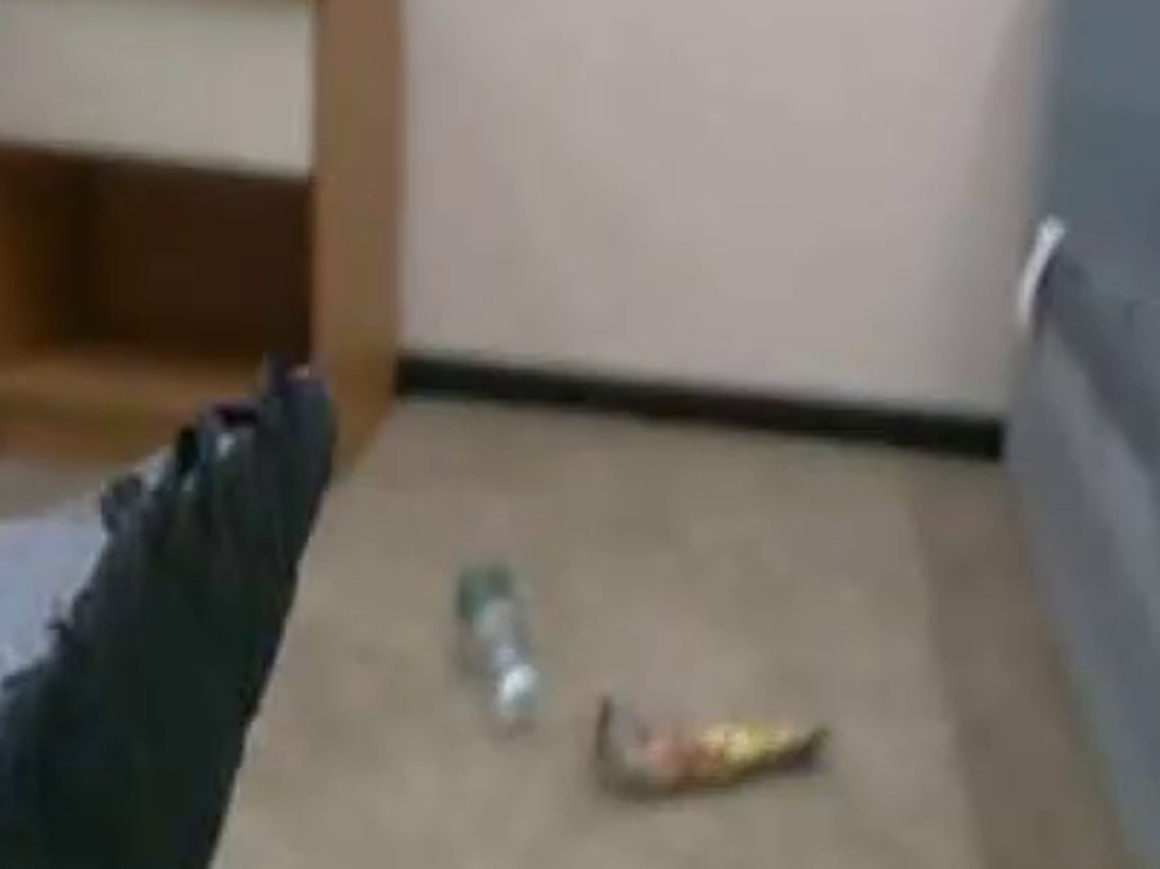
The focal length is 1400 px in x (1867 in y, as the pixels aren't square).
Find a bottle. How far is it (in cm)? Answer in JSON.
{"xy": [491, 604], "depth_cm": 127.7}
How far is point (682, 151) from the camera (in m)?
1.850
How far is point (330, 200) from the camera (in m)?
1.567
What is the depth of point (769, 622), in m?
1.444
